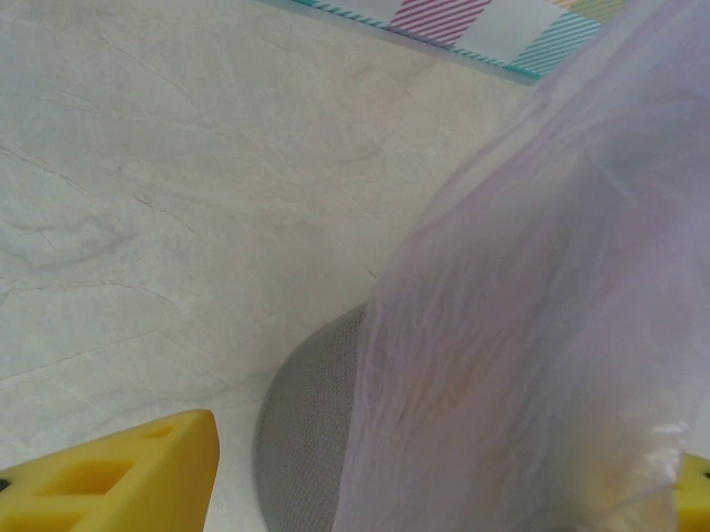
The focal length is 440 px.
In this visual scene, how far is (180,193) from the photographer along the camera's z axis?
0.324 metres

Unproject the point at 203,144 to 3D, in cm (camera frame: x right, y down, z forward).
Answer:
(-11.4, -9.7, 34.1)

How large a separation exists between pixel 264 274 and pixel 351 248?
79mm

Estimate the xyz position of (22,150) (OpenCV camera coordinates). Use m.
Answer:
(-0.217, -0.078, 0.287)

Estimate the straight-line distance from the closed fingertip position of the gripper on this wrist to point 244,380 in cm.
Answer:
23.4

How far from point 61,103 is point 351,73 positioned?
0.247 metres

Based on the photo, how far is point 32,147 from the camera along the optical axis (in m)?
0.289

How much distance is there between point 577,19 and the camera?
48.5 cm

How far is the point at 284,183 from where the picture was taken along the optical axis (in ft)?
1.187

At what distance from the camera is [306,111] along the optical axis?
38.9 cm

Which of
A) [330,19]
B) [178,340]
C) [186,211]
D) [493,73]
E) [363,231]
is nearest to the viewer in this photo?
[178,340]

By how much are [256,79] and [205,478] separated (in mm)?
358

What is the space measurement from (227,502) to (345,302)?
0.544ft

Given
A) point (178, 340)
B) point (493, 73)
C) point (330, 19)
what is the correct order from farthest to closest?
point (493, 73), point (330, 19), point (178, 340)

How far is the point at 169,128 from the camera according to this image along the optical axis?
0.332 m

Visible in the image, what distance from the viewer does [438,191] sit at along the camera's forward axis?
1.395ft

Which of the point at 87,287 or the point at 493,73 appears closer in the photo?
the point at 87,287

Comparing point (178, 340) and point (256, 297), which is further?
point (256, 297)

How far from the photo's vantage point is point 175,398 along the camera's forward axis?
0.289 metres

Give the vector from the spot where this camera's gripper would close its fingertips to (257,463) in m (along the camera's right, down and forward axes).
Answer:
(-0.063, 0.100, 0.205)

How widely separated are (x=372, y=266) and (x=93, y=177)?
0.221 metres

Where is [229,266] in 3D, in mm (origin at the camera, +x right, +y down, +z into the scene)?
(-89, -1, 326)

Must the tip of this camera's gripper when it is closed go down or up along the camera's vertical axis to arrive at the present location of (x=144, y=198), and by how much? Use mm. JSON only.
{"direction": "up", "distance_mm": 85}

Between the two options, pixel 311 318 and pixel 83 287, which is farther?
pixel 311 318

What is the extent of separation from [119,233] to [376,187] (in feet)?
0.709

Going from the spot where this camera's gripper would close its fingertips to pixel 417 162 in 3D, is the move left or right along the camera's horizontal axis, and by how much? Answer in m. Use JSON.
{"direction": "right", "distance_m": 0.067}

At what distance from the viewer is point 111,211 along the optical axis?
11.83 inches
